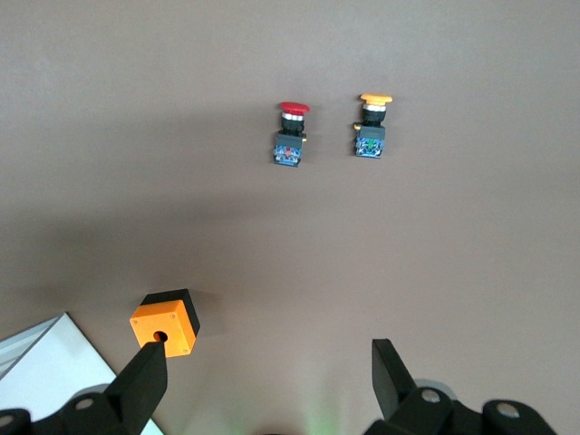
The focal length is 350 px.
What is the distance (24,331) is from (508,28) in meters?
0.839

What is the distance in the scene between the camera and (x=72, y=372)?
537mm

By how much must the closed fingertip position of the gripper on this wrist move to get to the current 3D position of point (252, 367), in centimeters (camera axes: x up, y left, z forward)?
(-20.2, 5.9, 45.2)

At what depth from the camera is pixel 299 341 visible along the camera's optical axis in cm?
59.5

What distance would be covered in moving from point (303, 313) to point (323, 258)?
0.342 ft

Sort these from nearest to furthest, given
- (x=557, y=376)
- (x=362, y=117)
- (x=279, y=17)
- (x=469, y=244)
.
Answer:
1. (x=279, y=17)
2. (x=362, y=117)
3. (x=469, y=244)
4. (x=557, y=376)

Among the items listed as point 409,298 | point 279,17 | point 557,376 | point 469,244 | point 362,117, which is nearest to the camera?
point 279,17

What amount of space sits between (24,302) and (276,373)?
0.438m

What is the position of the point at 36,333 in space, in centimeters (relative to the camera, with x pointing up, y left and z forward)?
(-18.0, 40.2, 54.7)

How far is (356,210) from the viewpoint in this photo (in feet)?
1.673

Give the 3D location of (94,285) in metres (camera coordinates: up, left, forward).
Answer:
(-0.108, 0.317, 0.559)

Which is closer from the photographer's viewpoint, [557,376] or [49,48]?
[49,48]

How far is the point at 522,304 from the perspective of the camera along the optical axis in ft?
1.851

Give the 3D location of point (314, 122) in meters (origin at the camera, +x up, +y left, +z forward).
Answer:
(0.128, -0.030, 0.466)

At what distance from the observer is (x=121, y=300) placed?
1.862 feet

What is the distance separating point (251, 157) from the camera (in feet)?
1.589

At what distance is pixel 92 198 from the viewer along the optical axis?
1.665 ft

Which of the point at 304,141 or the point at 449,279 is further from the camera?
the point at 449,279

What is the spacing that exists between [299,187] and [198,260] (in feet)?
0.637

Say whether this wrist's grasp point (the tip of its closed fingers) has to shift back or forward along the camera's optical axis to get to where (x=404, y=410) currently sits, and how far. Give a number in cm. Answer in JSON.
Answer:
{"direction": "back", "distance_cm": 6.3}

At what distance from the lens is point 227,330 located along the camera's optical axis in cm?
58.8

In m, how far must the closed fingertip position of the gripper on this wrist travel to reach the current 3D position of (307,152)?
0.353

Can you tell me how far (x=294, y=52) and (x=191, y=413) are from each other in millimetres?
648

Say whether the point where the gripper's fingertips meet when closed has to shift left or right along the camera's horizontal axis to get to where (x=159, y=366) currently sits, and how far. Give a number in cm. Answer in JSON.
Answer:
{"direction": "left", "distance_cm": 4.5}

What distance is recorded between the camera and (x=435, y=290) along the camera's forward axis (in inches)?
21.90

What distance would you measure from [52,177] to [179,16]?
28.8cm

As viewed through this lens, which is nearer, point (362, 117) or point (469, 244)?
point (362, 117)
